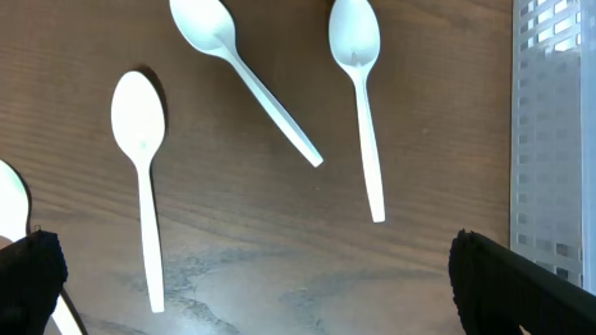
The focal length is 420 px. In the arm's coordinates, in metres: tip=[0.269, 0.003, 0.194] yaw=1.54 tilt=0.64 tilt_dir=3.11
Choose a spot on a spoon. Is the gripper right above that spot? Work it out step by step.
Spoon: at (203, 22)
Where the gripper would land: (249, 206)
Error right in the image ~ -0.035 m
Error up in the image ~ 0.134 m
Image right, in the arm's axes = (cos(yaw), sin(yaw)) = (cos(1.54), sin(1.54)) = (0.031, 1.000)
Image up, in the arm's axes = (-sin(yaw), cos(yaw)) = (-1.000, 0.031)
Move = error right * image right + error up * image up = -0.035 * (0.031, 1.000) + 0.134 * (-1.000, 0.031) = (-0.135, -0.031) m
New position = tip + move = (0.269, 0.003) + (-0.135, -0.031) = (0.134, -0.028) m
Distance to move = sqrt((-0.135)**2 + (-0.031)**2) = 0.139 m
Lined up (within 0.02 m)? 0.139 >= 0.02, so no
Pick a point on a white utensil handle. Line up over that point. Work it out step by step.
White utensil handle: at (280, 118)
Where the gripper would land: (249, 206)
Error right in the image ~ 0.022 m
Error up in the image ~ 0.064 m
Image right, in the arm's axes = (cos(yaw), sin(yaw)) = (cos(1.54), sin(1.54)) = (0.031, 1.000)
Image up, in the arm's axes = (-sin(yaw), cos(yaw)) = (-1.000, 0.031)
Move = error right * image right + error up * image up = 0.022 * (0.031, 1.000) + 0.064 * (-1.000, 0.031) = (-0.063, 0.024) m
New position = tip + move = (0.269, 0.003) + (-0.063, 0.024) = (0.206, 0.027) m
Distance to move = sqrt((-0.063)**2 + 0.024**2) = 0.067 m
Lined up before moving (within 0.02 m)? 0.067 >= 0.02, so no
